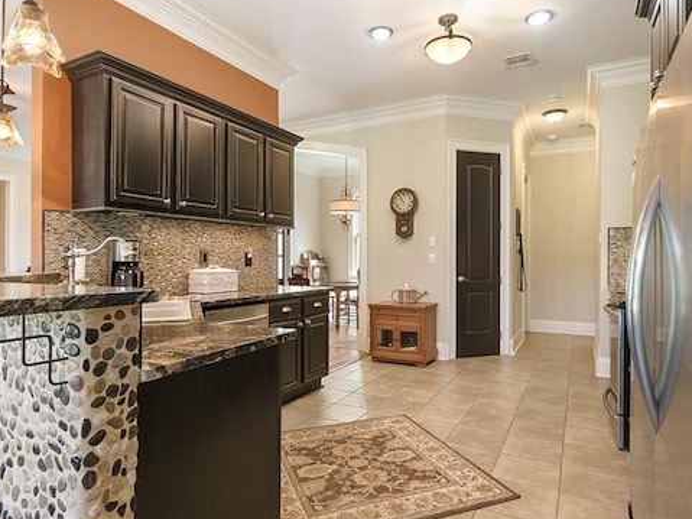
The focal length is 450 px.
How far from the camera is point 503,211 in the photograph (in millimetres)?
5589

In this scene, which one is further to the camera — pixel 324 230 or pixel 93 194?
pixel 324 230

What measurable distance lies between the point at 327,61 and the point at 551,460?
3.86m

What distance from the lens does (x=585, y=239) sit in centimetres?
689

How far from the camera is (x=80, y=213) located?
112 inches

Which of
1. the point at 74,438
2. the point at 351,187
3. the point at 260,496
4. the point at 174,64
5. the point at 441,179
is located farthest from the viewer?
the point at 351,187

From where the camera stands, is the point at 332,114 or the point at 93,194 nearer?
the point at 93,194

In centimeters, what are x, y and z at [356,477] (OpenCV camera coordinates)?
(6, 123, 250)

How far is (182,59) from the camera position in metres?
3.57

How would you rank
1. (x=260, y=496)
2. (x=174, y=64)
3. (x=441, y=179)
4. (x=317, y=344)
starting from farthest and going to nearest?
1. (x=441, y=179)
2. (x=317, y=344)
3. (x=174, y=64)
4. (x=260, y=496)

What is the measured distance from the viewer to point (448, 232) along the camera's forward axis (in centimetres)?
534

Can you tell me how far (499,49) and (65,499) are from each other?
4.45 metres

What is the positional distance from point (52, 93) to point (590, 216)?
273 inches

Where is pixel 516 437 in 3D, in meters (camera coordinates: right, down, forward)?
(1.18, 1.22, 3.03)

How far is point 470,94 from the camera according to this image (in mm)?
5219

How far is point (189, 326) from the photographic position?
194cm

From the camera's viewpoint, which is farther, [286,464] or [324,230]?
[324,230]

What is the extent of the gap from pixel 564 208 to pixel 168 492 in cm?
718

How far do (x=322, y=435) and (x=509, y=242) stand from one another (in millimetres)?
3667

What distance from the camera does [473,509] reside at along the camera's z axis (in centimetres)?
216

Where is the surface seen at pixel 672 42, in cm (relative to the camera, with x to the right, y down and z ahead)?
(89, -59, 120)

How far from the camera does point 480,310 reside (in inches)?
215

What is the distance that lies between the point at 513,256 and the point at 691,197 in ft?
17.3
